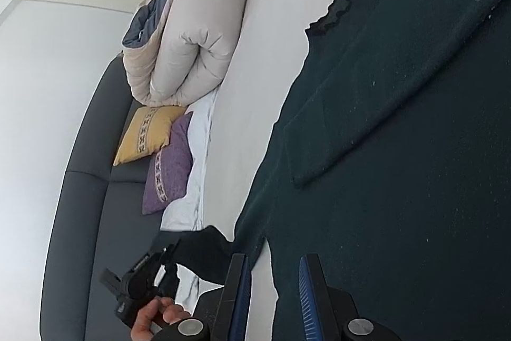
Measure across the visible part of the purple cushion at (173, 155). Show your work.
Actual size ≈ 49.9 cm
Opposite edges: (160, 211), (183, 113)
Size in pixels = √((183 - 160)² + (211 - 113)²) = 101 px
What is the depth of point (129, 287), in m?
0.49
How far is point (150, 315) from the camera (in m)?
0.50
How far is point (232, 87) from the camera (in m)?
1.12
